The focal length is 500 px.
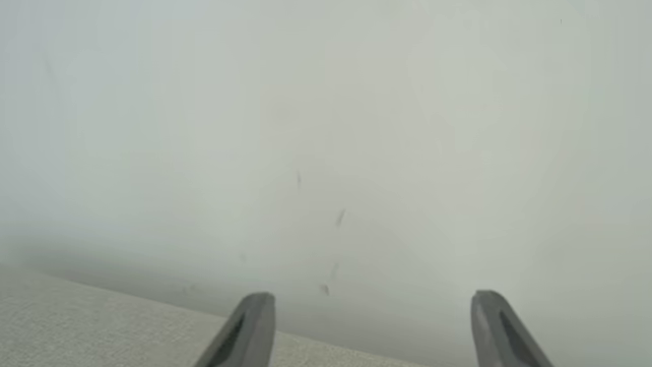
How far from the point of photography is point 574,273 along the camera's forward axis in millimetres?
337

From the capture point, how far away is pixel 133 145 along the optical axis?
1.572 feet

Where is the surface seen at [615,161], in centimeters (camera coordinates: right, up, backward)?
(17.5, 1.5, -28.6)

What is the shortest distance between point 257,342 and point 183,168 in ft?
1.282

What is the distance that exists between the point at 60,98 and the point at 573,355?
50.4 cm

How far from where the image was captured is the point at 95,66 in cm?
44.7

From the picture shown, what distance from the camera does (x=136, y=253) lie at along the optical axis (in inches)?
22.75

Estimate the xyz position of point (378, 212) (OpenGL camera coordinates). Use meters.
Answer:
(0.041, -0.024, -0.393)

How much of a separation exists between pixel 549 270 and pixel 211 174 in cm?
29.3

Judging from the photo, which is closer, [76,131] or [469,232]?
[469,232]

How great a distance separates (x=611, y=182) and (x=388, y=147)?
0.149 m

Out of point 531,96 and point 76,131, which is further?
point 76,131

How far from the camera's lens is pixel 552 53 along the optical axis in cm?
27.4

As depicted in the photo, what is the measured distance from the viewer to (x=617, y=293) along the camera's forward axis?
0.329 meters

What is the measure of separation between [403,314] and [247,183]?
181 mm

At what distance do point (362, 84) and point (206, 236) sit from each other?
247 millimetres

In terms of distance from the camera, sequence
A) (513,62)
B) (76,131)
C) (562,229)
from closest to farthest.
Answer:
(513,62) → (562,229) → (76,131)

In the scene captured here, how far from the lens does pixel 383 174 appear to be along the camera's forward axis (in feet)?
1.215

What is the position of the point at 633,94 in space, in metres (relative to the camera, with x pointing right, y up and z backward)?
(0.170, 0.051, -0.264)

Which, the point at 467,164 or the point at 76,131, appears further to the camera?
the point at 76,131

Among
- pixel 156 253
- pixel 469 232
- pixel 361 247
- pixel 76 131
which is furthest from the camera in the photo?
pixel 156 253

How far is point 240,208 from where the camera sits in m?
0.463

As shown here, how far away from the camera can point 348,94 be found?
1.146 feet
